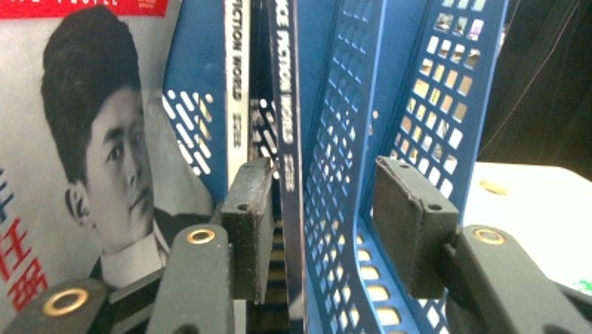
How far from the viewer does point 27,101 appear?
11.8 centimetres

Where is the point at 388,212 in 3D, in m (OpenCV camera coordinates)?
(0.027, 0.013, 0.095)

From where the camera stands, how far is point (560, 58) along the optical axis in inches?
50.51

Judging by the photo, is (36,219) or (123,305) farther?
(36,219)

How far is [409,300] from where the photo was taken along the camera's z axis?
0.28 metres

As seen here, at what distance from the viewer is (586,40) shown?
1.26 meters

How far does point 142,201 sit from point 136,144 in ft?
0.13

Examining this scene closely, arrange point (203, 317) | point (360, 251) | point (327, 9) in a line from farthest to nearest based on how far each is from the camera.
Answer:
point (360, 251) > point (327, 9) > point (203, 317)

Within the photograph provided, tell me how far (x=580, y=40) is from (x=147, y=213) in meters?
1.67

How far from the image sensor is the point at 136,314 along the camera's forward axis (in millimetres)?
63

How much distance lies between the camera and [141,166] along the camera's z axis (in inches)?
8.79

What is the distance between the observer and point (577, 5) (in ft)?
3.91

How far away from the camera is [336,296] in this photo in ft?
0.77

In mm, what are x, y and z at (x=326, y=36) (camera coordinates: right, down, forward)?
(26, -114, 278)

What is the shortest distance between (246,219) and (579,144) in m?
1.82

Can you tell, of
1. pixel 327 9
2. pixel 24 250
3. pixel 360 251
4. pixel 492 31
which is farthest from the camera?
pixel 360 251

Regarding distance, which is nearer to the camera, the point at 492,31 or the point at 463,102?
the point at 492,31

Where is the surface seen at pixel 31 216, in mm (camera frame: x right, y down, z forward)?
(-102, 19, 120)

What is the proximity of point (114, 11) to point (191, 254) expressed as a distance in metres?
0.17

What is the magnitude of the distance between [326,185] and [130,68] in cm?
16.6

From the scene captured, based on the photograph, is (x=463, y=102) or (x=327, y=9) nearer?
(x=463, y=102)

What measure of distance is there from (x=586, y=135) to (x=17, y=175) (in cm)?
184.7

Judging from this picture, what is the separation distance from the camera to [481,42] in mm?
219
